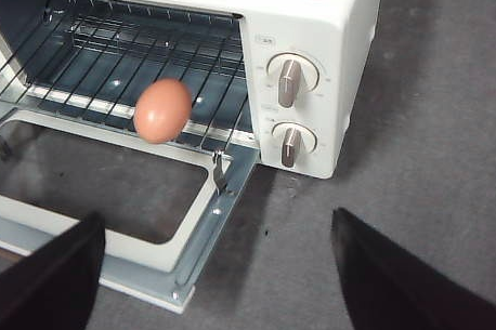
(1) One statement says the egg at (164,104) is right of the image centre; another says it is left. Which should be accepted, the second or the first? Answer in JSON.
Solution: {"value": "the second"}
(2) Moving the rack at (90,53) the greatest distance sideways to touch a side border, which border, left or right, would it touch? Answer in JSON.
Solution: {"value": "right"}
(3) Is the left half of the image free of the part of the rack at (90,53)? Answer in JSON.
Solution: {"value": "no"}
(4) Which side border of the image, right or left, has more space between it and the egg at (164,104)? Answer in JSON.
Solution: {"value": "right"}
